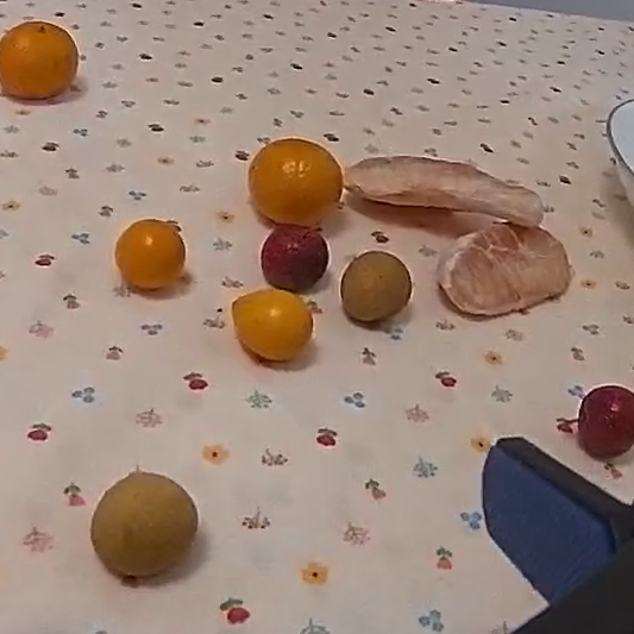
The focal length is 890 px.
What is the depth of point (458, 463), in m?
0.270
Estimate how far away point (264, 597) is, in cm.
22.1
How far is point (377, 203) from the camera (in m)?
0.396
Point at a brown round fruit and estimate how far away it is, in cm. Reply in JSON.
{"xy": [148, 519], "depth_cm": 21.5}
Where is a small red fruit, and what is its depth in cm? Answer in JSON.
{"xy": [610, 421], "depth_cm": 27.0}
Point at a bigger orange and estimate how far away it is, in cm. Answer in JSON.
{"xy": [35, 62], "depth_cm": 42.1}
